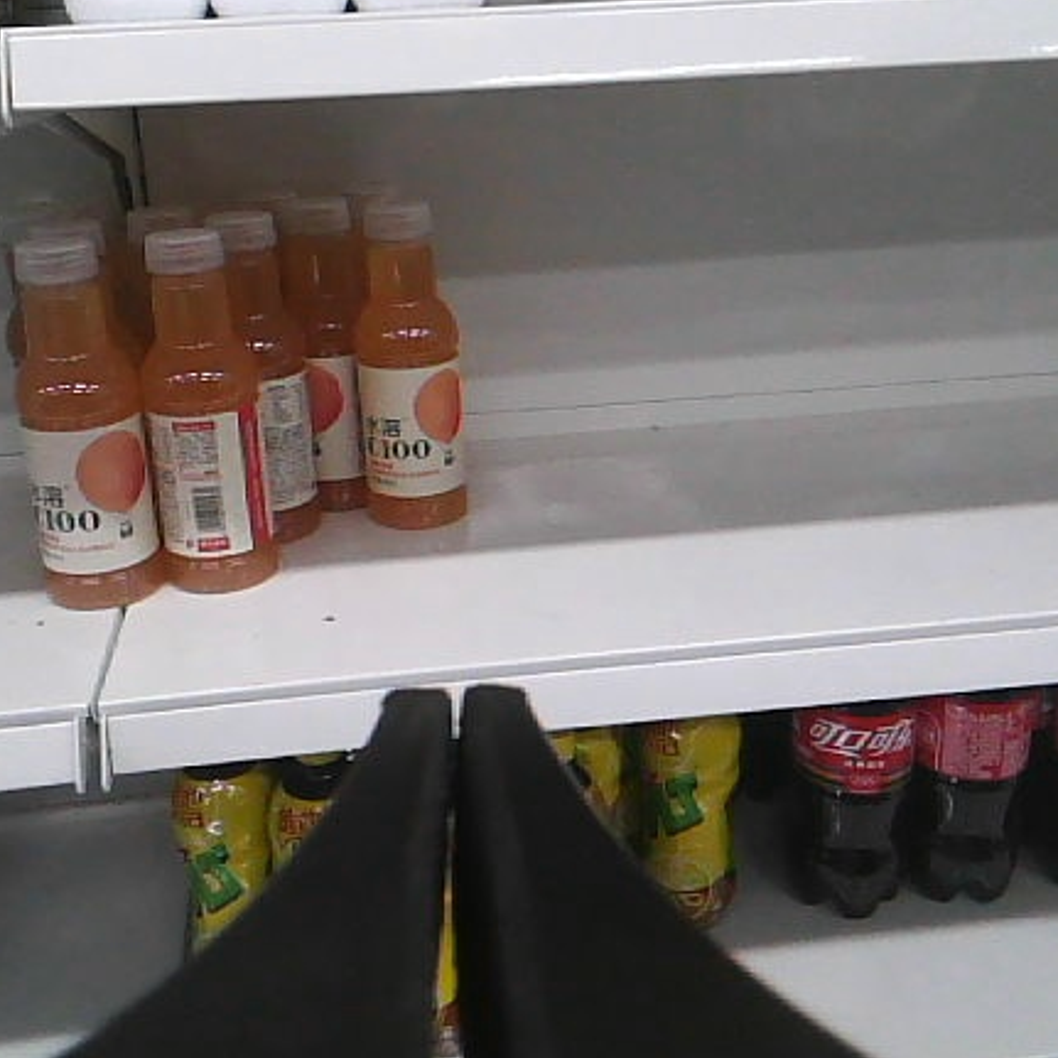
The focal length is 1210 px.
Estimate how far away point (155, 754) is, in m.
0.583
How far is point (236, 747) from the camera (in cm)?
58.7
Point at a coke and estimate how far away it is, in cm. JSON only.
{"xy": [855, 745], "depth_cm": 79.4}
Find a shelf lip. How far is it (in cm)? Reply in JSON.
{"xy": [543, 45], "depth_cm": 48.4}
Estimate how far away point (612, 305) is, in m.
0.901
